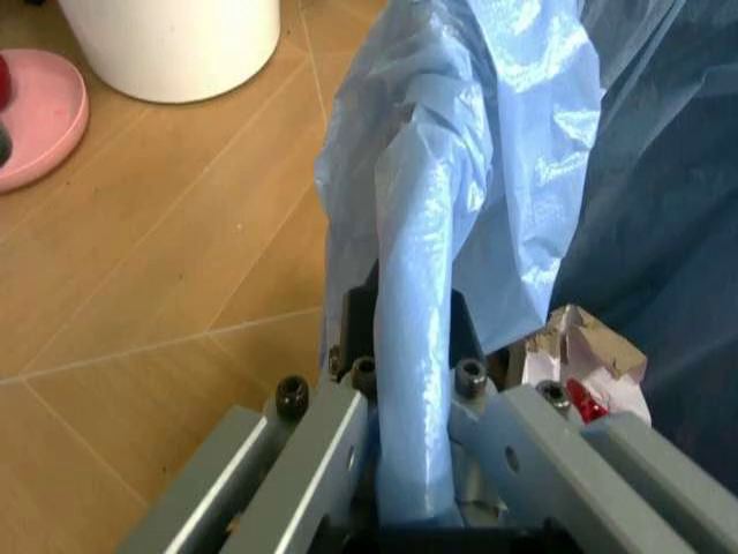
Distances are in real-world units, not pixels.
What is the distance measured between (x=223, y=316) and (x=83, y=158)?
0.969 feet

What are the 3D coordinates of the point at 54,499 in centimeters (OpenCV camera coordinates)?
(-30.9, 16.4, 36.9)

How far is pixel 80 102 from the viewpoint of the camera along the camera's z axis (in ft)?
1.81

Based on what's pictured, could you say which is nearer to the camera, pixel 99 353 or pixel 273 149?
pixel 99 353

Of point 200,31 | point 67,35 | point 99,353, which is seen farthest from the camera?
point 67,35

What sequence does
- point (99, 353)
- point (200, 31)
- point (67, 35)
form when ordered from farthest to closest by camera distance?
point (67, 35), point (200, 31), point (99, 353)

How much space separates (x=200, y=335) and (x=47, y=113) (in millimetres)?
370

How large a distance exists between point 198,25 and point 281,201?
0.725 ft

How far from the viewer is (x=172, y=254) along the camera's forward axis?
49.2 centimetres

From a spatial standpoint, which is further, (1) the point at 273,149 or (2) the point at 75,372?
(1) the point at 273,149

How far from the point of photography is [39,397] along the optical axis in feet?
1.33

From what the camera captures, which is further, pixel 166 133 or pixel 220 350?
pixel 166 133

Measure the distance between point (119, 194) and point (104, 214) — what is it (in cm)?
2.9

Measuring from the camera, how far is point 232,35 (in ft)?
1.87

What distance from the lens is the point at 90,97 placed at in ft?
1.93

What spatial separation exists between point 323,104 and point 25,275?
1.482 feet

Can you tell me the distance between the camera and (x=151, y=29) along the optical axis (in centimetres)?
51.5

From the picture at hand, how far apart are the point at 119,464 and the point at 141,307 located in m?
0.14

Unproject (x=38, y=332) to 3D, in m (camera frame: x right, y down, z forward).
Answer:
(-0.381, 0.047, 0.432)

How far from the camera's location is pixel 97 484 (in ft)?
1.24

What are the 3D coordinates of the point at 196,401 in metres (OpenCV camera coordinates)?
(-0.191, 0.103, 0.421)

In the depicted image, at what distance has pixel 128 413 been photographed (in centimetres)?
40.7

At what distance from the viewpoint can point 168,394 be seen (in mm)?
421
